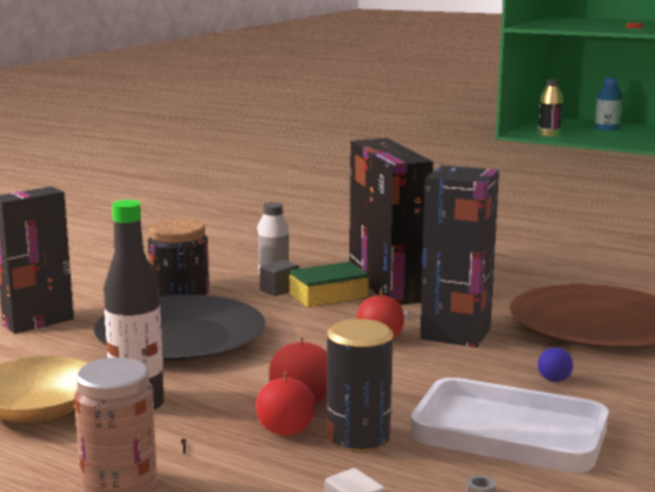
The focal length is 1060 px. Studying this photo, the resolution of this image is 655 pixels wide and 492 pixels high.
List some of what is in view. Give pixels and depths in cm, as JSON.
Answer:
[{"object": "box", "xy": [458, 255], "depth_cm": 131.1}, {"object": "ball", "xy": [555, 365], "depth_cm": 122.0}, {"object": "can", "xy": [359, 385], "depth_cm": 104.8}, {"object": "bottle", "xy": [133, 298], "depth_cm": 111.3}]

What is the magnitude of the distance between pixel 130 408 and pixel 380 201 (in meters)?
0.620

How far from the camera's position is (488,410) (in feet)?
3.815

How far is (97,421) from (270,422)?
207 mm

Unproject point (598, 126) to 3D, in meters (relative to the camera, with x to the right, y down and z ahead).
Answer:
(0.658, -0.290, 2.632)

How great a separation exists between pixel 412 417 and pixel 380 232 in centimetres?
42.6

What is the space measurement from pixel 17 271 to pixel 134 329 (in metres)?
0.305

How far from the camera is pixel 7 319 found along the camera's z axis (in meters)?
1.376

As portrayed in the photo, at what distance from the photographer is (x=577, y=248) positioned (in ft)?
5.700

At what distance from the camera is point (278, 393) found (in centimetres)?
108.3

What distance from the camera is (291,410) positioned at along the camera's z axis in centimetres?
107.7

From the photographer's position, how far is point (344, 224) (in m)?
1.869

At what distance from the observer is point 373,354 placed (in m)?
1.040

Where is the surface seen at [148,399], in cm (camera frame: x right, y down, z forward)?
(-16.4, 14.1, 96.1)

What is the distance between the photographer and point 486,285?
1.344 m

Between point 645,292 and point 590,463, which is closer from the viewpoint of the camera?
point 590,463
